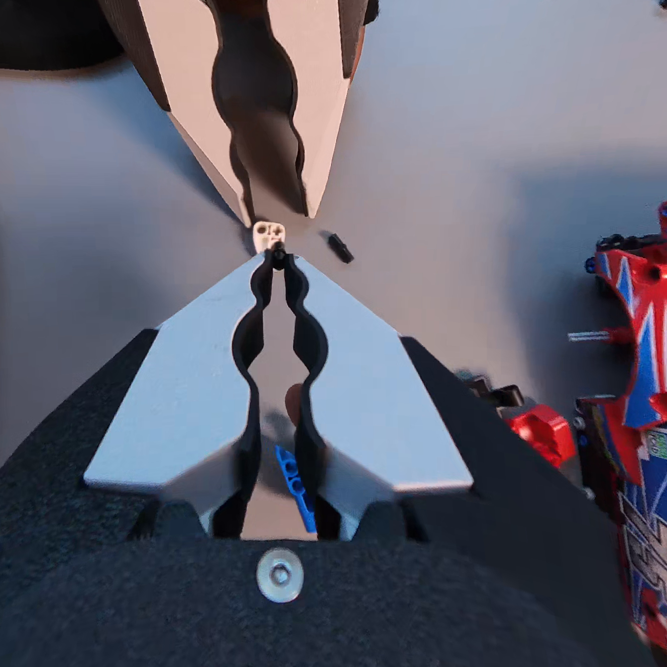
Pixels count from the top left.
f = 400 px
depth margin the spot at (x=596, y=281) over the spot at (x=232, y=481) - 140 mm
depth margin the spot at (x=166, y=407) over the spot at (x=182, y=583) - 24 mm
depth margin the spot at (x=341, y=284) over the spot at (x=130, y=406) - 129 mm
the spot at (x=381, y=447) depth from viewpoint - 73 mm
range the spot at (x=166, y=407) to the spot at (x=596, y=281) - 214 mm
